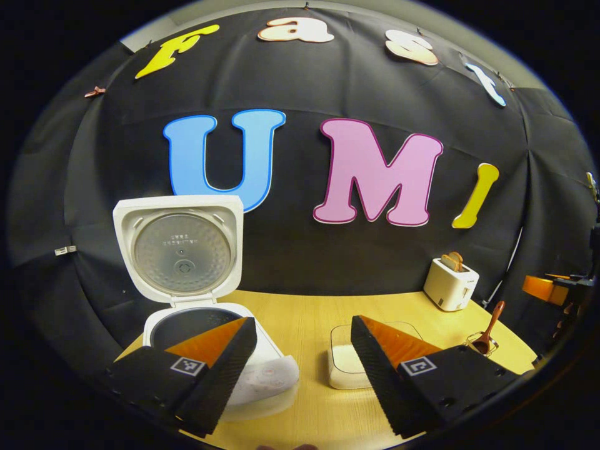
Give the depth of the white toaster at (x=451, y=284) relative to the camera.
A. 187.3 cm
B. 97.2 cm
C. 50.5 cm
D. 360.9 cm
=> C
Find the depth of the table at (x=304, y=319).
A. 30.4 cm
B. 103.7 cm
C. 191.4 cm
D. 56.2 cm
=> D
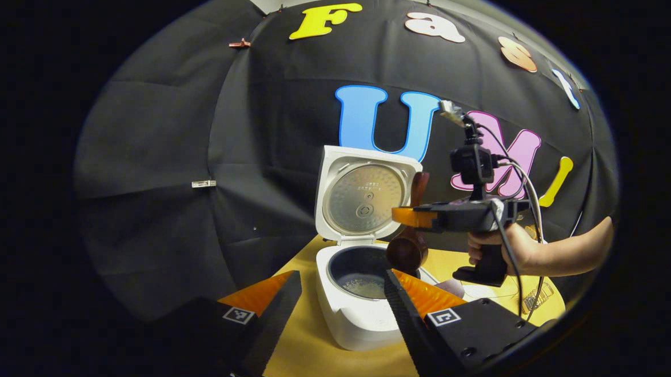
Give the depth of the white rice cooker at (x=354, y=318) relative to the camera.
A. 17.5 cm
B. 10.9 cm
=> A
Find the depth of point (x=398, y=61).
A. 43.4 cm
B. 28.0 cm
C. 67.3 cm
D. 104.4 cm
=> A
